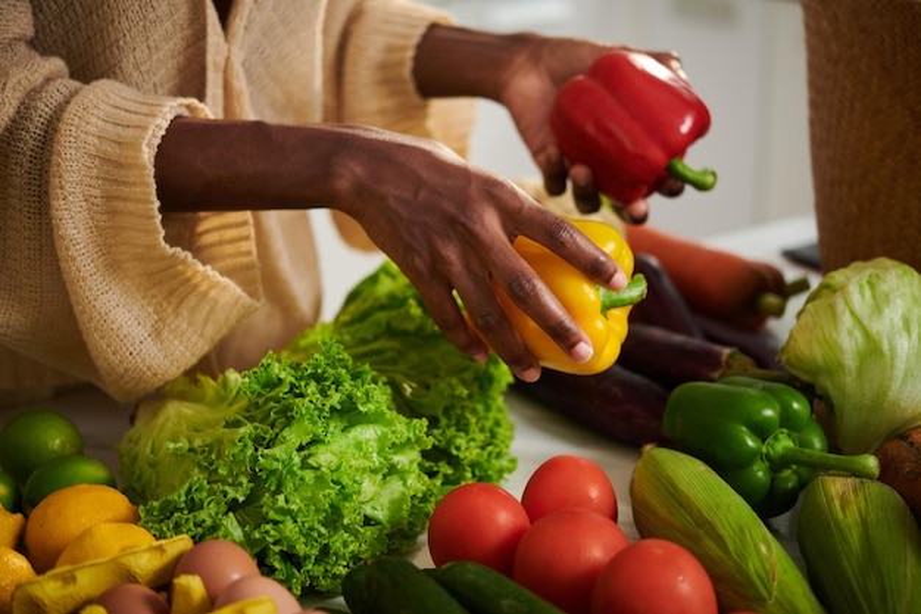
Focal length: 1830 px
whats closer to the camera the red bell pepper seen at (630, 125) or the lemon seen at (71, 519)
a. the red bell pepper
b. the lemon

b

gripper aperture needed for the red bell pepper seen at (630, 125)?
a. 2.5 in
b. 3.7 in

b

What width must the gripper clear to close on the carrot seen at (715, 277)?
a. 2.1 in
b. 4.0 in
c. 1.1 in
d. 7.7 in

a

